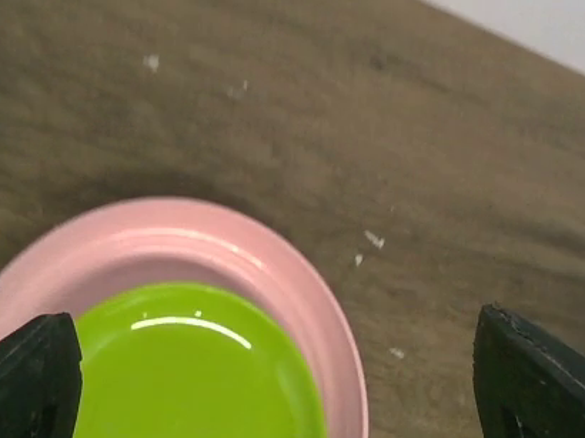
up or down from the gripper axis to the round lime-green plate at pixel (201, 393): down
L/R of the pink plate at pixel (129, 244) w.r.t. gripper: left
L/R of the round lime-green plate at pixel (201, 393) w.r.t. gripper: left
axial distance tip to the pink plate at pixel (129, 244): 7 in
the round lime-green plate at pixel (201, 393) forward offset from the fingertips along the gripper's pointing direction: 5 in
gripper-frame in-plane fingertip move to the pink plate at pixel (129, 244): 3 in left, then 4 in down
